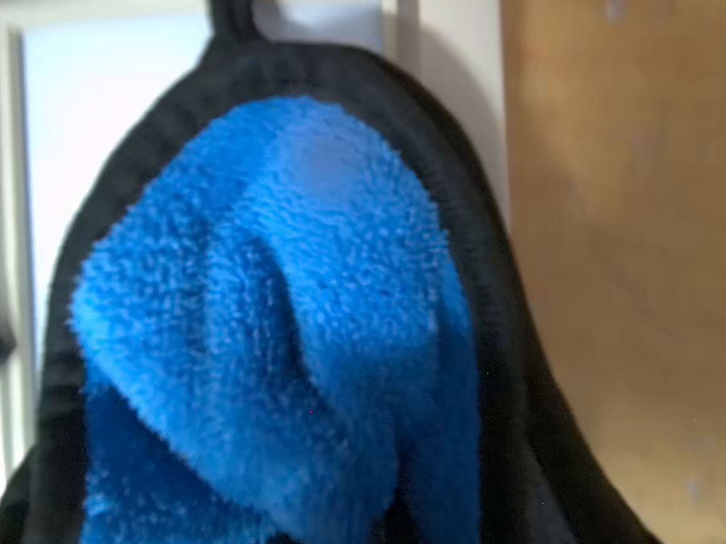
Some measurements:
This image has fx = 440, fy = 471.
**how much farther is the surface at <30, 21> compared to the surface at <181, 147>
[A] 22 mm
[B] 34 mm**
[B] 34 mm

**What's the distance to the surface at <669, 488> from the camera position?
[A] 120 mm
[B] 79 mm**
[A] 120 mm

**How far apart, point to point, are the surface at <181, 147> and the surface at <169, 253>?**
18 mm

**Find out if the surface at <485, 11> is farther than 50 mm from the camera
[A] Yes
[B] No**
[A] Yes

**How far into the scene is the surface at <169, 253>, counting from the camera?
[A] 67 mm
[B] 13 mm
[C] 23 mm
[D] 39 mm**
[A] 67 mm

**Which is closer: the surface at <343, 513>, the surface at <677, 465>?
[A] the surface at <343, 513>
[B] the surface at <677, 465>**
[A] the surface at <343, 513>

